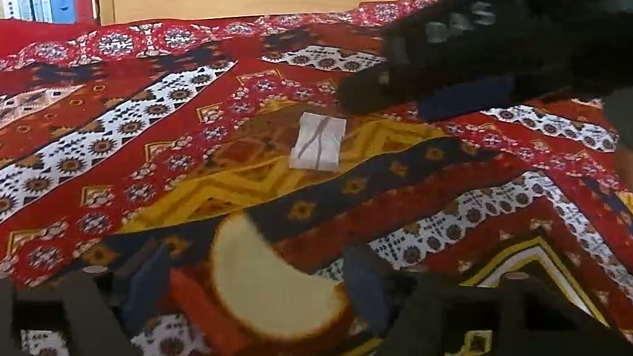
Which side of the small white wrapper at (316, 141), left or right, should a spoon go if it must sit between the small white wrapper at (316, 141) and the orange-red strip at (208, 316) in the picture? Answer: Left
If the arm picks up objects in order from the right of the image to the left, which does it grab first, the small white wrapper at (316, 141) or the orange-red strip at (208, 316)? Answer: The small white wrapper
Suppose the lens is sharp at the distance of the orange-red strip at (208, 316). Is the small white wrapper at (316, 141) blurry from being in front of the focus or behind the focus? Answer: Behind the focus
